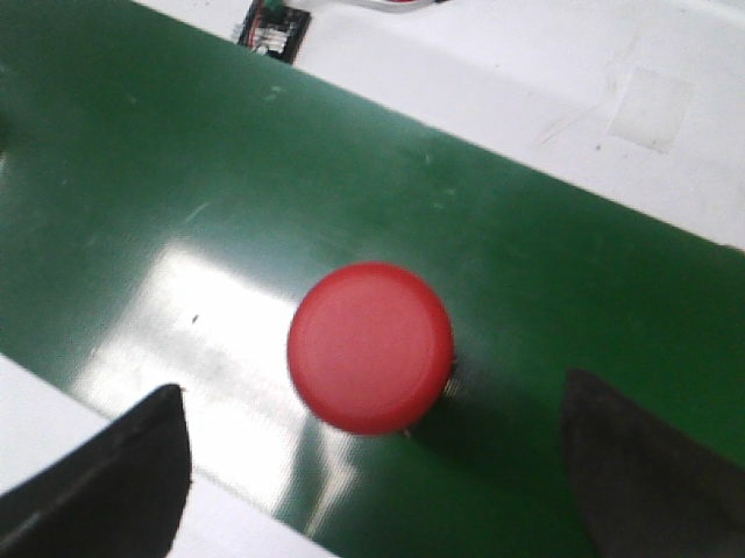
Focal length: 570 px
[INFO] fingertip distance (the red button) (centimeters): 1.9
